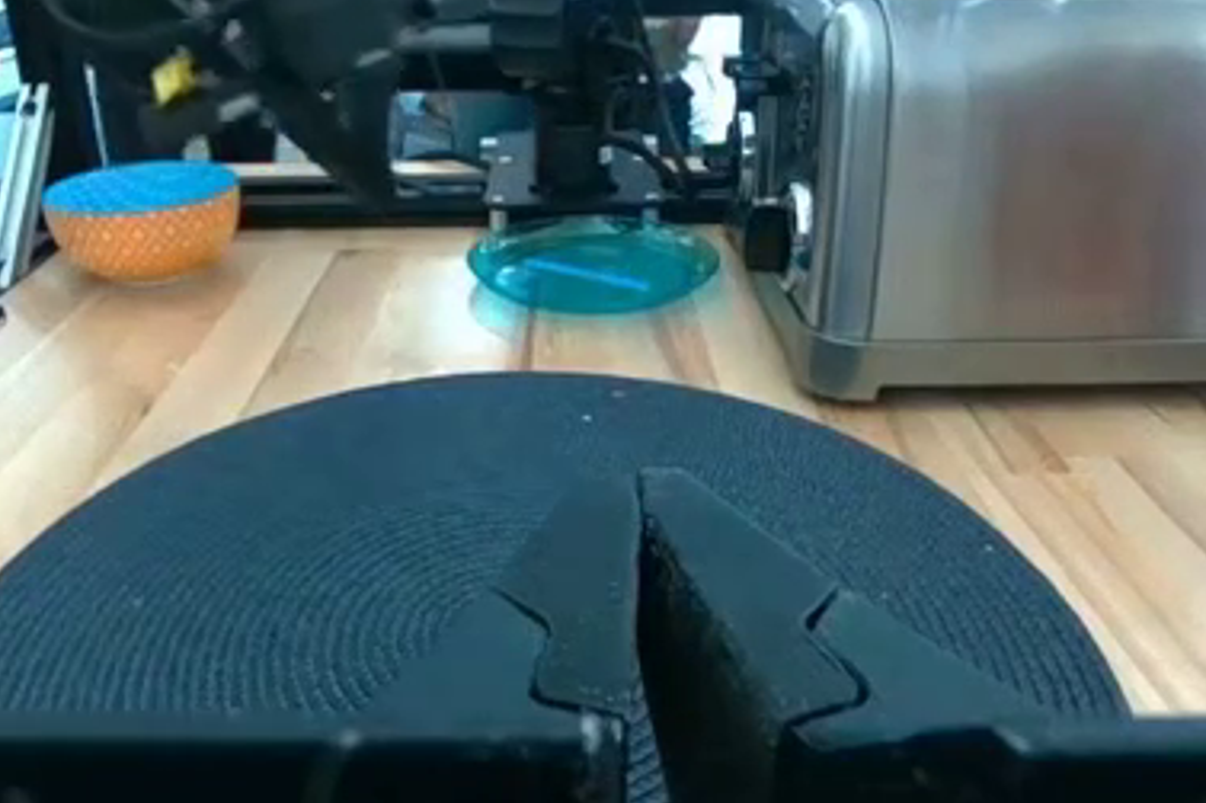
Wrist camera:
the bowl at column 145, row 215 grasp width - 0.111 m
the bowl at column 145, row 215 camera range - 0.627 m
